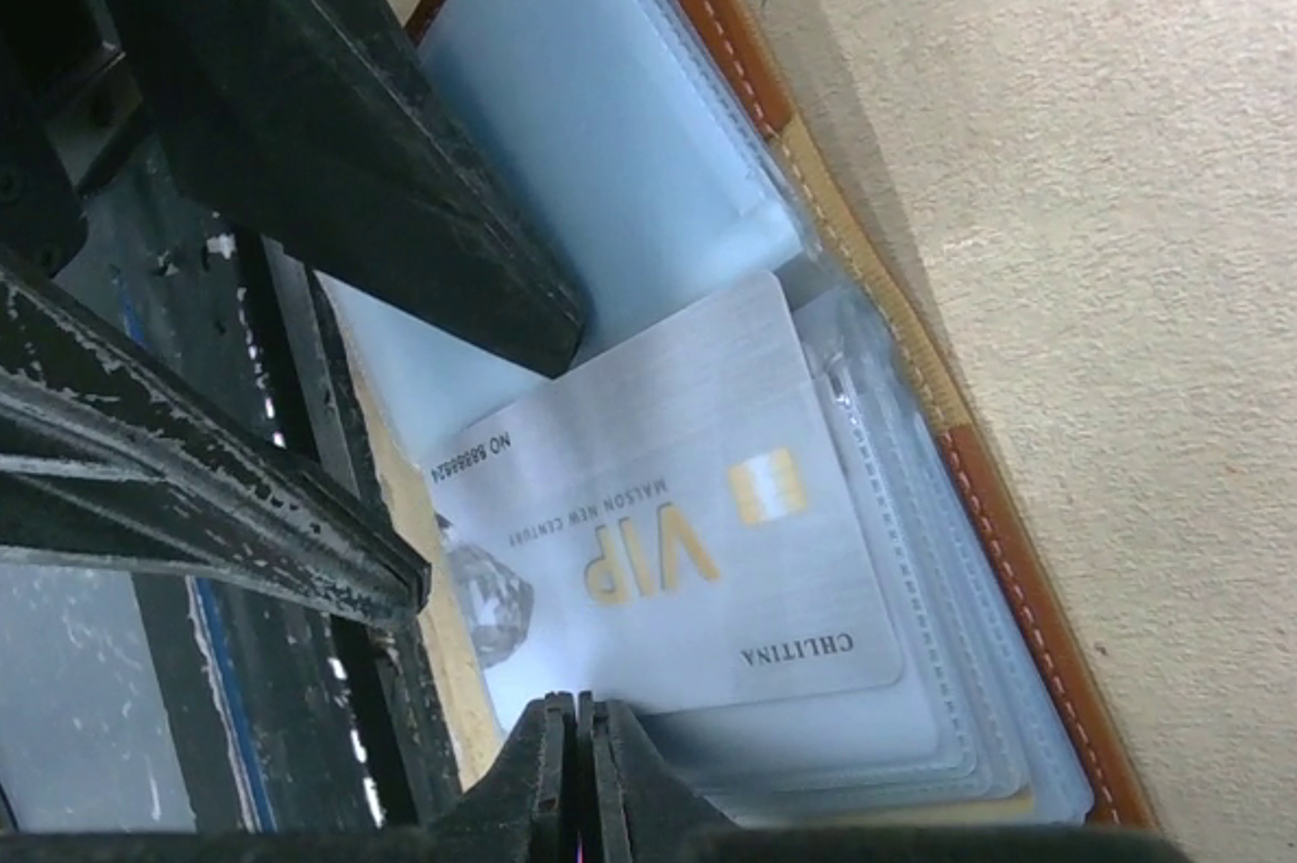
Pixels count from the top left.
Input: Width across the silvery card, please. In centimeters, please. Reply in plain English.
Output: 5.4 centimetres or so.
